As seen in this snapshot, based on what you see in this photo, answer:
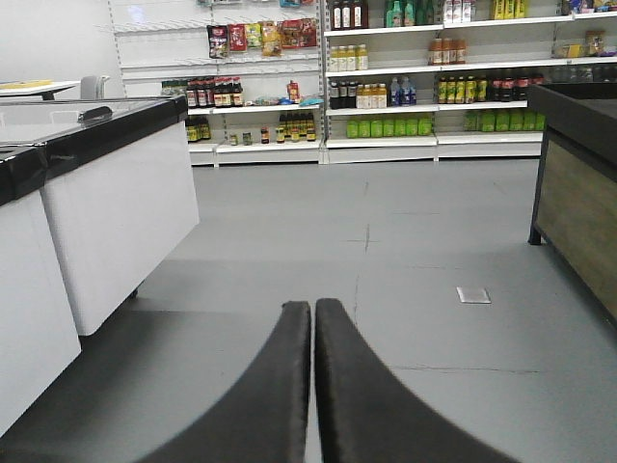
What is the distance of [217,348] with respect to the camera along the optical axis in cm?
171.1

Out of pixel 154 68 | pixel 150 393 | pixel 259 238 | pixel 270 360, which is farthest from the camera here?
pixel 154 68

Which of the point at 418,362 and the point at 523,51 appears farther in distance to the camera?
the point at 523,51

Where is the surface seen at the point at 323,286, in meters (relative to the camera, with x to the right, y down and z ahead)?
(0.074, 0.308, 2.071)

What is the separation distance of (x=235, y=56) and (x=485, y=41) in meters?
2.040

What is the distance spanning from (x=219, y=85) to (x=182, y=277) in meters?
2.221

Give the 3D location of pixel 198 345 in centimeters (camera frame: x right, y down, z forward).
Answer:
(-39.0, 46.9, 173.0)

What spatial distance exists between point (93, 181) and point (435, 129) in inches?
130.85

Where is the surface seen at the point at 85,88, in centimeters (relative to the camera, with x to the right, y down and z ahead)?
(-128.3, -74.4, 279.8)

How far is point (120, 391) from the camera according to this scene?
1536 mm

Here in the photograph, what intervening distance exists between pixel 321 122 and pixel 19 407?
11.402 ft

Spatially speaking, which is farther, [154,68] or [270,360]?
[154,68]

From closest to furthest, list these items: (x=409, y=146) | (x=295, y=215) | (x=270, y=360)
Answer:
(x=270, y=360), (x=295, y=215), (x=409, y=146)

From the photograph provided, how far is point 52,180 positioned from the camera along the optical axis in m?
1.093

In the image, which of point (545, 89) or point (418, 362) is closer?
point (418, 362)

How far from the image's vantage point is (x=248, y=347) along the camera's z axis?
1699 mm

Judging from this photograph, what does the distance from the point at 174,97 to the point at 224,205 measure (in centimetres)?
144.2

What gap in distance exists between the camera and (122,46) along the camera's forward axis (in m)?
4.212

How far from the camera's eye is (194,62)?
4.146 m

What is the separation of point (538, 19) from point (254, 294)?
117.35 inches

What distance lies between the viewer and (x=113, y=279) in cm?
134.8

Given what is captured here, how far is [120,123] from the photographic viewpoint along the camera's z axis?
1363 millimetres

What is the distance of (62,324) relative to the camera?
112.6 centimetres
